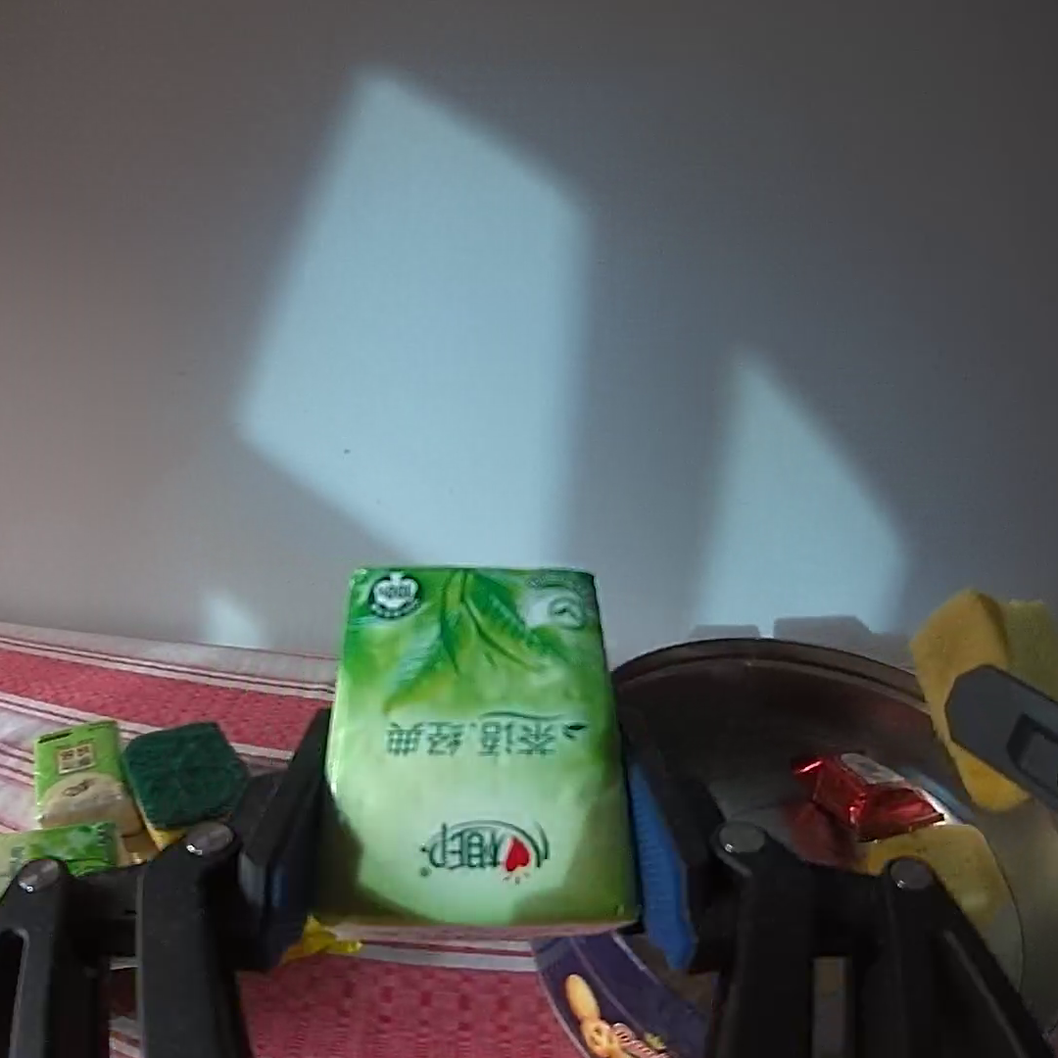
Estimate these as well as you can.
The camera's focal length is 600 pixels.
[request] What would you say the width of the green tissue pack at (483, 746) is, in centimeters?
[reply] The width of the green tissue pack at (483, 746) is 5.0 centimeters.
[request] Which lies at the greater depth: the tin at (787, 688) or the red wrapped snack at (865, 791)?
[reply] Of the tin at (787, 688) and the red wrapped snack at (865, 791), the one with the larger depth is the tin.
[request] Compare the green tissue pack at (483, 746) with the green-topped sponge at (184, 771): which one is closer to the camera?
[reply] Of the green tissue pack at (483, 746) and the green-topped sponge at (184, 771), nearest the camera position is the green tissue pack.
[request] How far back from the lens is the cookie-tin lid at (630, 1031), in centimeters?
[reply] The cookie-tin lid at (630, 1031) appears at a camera distance of 13.3 centimeters.
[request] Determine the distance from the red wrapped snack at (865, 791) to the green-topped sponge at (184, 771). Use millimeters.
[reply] In the real scene, the red wrapped snack at (865, 791) and the green-topped sponge at (184, 771) are separated by 317 millimeters, point to point.
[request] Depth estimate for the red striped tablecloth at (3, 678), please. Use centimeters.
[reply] In camera coordinates, the red striped tablecloth at (3, 678) has a depth of 32.3 centimeters.
